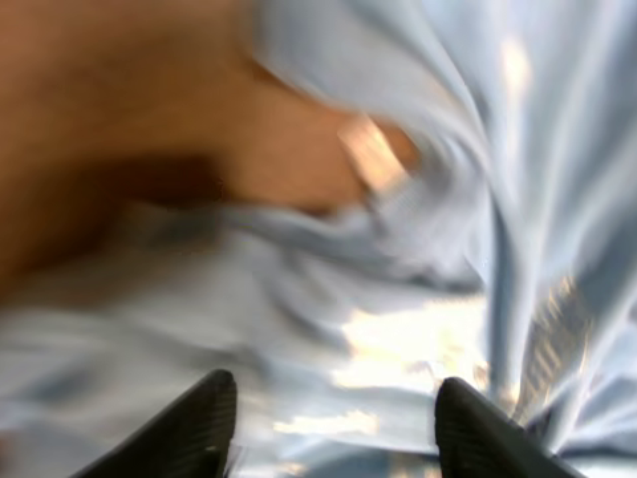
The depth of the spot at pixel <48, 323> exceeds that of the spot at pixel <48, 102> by 0.026 m.
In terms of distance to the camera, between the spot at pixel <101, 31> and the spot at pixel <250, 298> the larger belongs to the spot at pixel <250, 298>.
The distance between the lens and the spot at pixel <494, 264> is 0.197 m.
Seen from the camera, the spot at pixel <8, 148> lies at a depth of 0.141 m.
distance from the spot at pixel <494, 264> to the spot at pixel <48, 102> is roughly 0.185 m
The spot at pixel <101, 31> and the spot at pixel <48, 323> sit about 0.105 m from each other.
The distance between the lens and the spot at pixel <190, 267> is 0.168 m.
